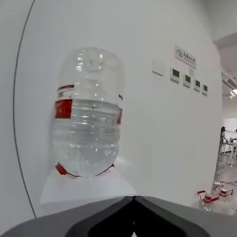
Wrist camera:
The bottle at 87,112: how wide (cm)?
I'd say 21.8 cm.

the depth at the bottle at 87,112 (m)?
Its depth is about 0.345 m.

